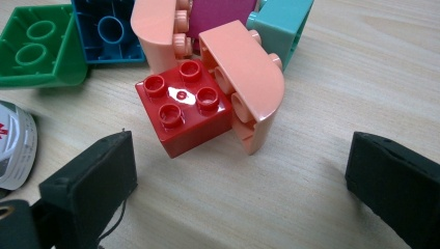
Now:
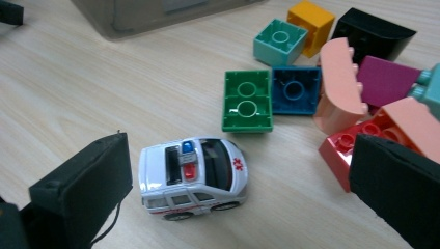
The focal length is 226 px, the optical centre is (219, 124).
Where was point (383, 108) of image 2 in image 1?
[200, 36]
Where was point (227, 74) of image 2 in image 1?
[18, 11]
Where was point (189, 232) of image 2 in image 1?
out of view
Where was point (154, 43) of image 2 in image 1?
out of view
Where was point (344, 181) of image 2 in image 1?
[162, 142]
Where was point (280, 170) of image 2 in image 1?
[90, 138]
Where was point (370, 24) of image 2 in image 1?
out of view
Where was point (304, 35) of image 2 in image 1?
out of view
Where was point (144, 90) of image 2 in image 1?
out of view
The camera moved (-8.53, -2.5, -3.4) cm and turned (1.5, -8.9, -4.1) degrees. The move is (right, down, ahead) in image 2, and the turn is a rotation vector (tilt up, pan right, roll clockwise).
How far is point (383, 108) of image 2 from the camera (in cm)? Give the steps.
Match in image 1: (200, 36)
Lens distortion: small
Corrected for the turn = (200, 36) rotated by (-1.5, 8.9, 4.1) degrees = (241, 43)
Shift in x = 241 − 383 = -142 px
Pixels from centre = 241 − 219 = 22 px
Depth = (focal length × move right − pixels from centre × move ahead) ÷ shift = (226 × (-8.53) − 22 × (-3.4)) ÷ (-142) = (-1927.78 − (-74.8)) ÷ (-142) = -1852.98 ÷ (-142) = 13.0 cm
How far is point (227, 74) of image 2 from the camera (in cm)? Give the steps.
Match in image 1: (18, 11)
Lens distortion: small
Corrected for the turn = (18, 11) rotated by (-1.5, 8.9, 4.1) degrees = (83, 19)
Shift in x = 83 − 227 = -144 px
Pixels from centre = 83 − 219 = -136 px
Depth = (focal length × move right − pixels from centre × move ahead) ÷ shift = (226 × (-8.53) − (-136) × (-3.4)) ÷ (-144) = (-1927.78 − 462.4) ÷ (-144) = -2390.18 ÷ (-144) = 16.6 cm
